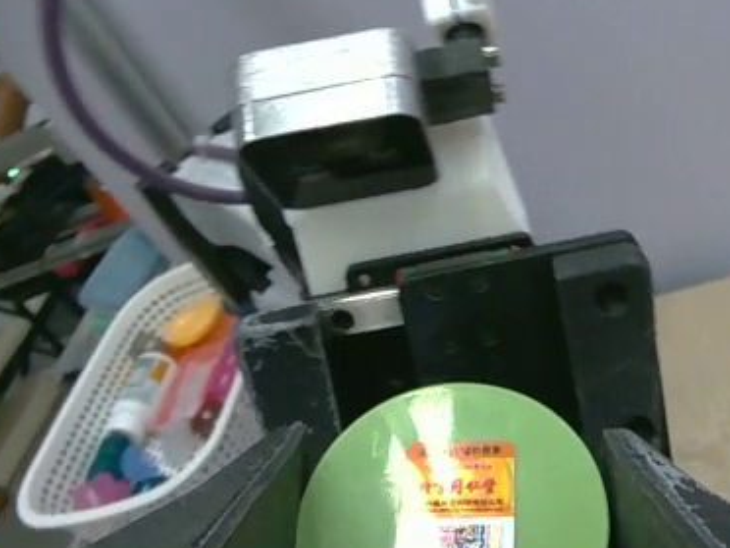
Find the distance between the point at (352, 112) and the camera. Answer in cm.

17.8 centimeters.

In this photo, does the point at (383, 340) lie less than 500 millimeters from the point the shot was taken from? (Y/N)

Y.

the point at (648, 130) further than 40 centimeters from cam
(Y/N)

Y.

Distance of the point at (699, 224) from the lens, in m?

0.745 meters.

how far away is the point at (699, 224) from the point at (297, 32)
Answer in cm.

39.3 centimeters.

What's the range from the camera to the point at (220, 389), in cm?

94.9 centimeters.

